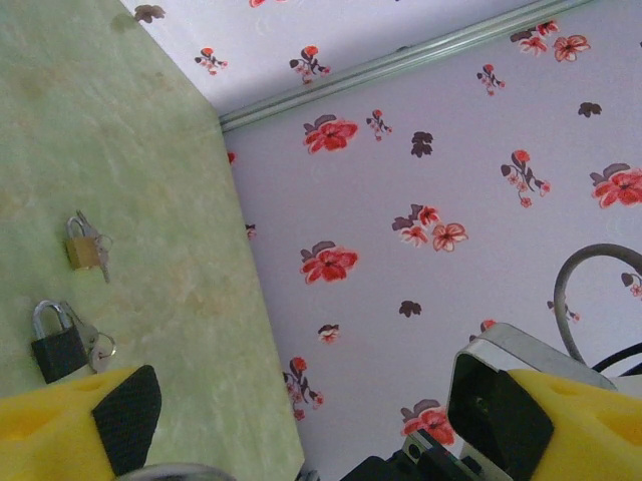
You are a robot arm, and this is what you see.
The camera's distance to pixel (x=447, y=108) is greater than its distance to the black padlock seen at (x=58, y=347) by 22 inches.
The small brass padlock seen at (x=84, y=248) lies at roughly 12 inches from the camera.
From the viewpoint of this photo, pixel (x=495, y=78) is 32 inches away.
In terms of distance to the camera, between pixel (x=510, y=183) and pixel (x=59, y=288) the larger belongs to pixel (x=510, y=183).
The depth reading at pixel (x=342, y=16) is 27 inches.
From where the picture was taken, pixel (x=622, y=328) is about 28 inches away.
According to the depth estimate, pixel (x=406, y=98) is 33 inches from the camera.
